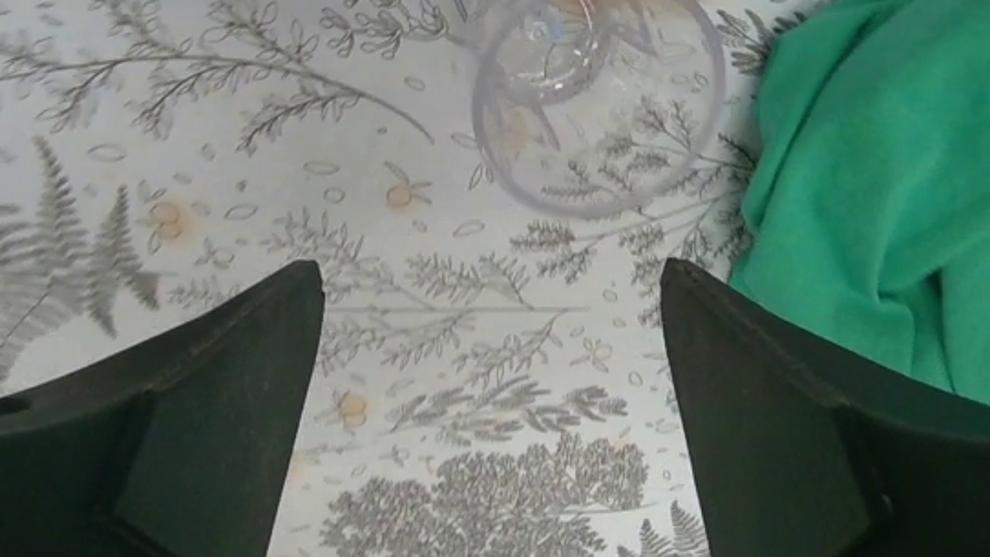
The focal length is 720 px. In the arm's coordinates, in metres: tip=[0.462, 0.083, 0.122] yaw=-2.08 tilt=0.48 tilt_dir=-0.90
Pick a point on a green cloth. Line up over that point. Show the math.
Green cloth: at (912, 203)
Where the gripper would land: (434, 113)
Offset right in the picture ~ 0.146 m
Offset up in the picture ~ -0.021 m
Picture right, in the arm's axes = (cos(yaw), sin(yaw)) = (cos(-2.08), sin(-2.08)) = (-0.487, -0.873)
Picture up, in the arm's axes = (-sin(yaw), cos(yaw)) = (0.873, -0.487)
Move = offset right * picture right + offset up * picture up = 0.146 * (-0.487, -0.873) + (-0.021) * (0.873, -0.487) = (-0.089, -0.117) m
Target = tip + move = (0.462, 0.083) + (-0.089, -0.117) = (0.373, -0.034) m
Length of the move = sqrt((-0.089)**2 + (-0.117)**2) = 0.147 m
Already lined up (within 0.02 m)? 0.147 >= 0.02, so no
